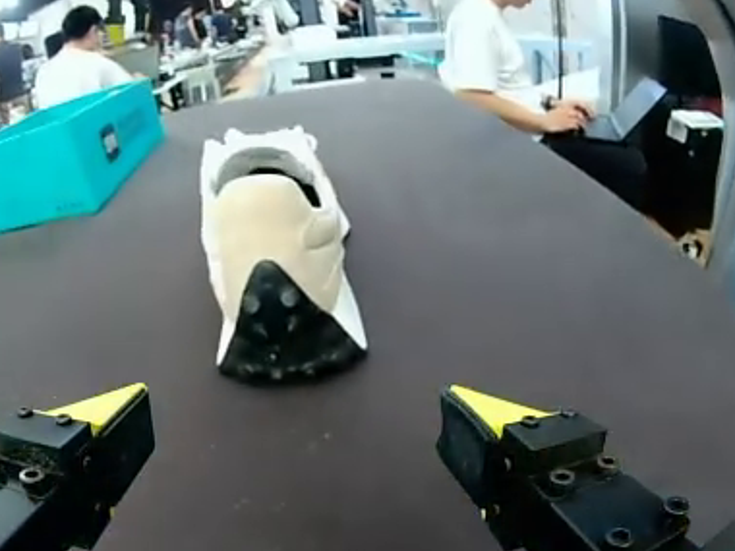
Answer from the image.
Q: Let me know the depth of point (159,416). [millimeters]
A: 215
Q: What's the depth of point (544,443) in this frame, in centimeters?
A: 7.3
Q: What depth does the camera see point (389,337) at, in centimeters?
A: 26.9
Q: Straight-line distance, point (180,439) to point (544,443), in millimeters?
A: 200
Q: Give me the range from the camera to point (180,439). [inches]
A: 8.0
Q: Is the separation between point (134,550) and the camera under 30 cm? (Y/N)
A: Y
